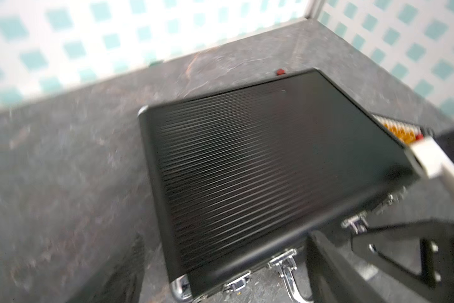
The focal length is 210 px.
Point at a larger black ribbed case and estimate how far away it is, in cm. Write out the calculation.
Position in the image: (269, 157)
Edge pixels: (258, 82), (296, 246)
Size in pixels = √((296 - 258)² + (246 - 82)²) = 168 px
True size ≈ 20.7 cm
Distance from the camera = focal length · true size / size in pixels = 210 · 20.7 / 168 = 25.9 cm
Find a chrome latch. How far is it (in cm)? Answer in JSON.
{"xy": [277, 261], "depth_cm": 20.8}
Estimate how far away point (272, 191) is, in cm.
22.0
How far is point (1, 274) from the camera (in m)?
0.219
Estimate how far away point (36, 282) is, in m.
0.217
